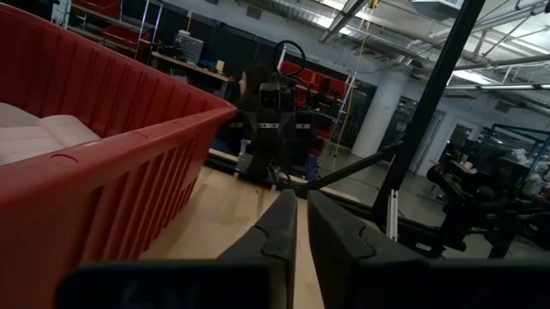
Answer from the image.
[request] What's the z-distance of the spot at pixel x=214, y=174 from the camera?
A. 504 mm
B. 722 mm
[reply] B
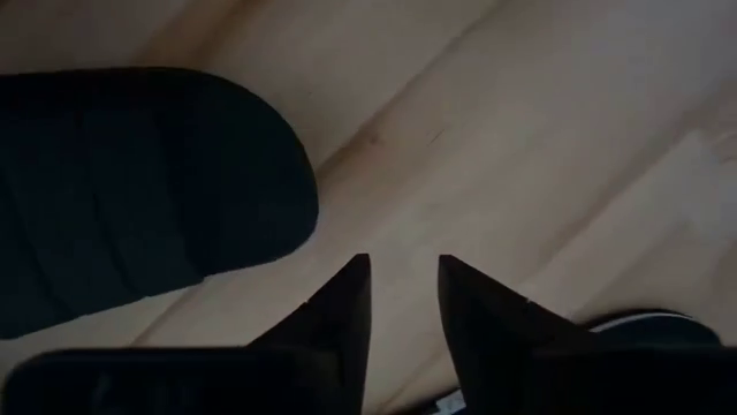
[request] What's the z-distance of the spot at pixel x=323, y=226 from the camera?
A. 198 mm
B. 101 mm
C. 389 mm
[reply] A
